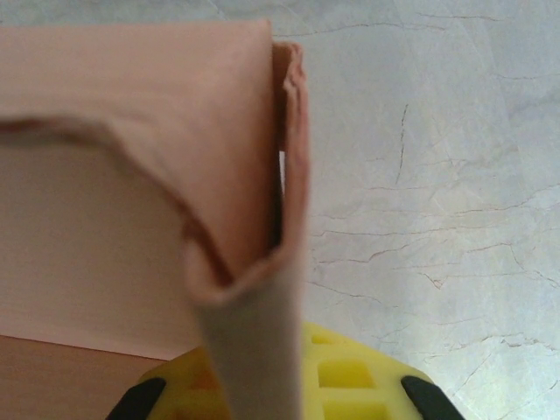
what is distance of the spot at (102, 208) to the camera 14.2 cm
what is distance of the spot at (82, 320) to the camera 15.1 cm
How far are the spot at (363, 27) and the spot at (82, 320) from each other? 20.0 cm
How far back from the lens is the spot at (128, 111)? 12.0 cm
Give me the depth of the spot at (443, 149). 20.8 cm
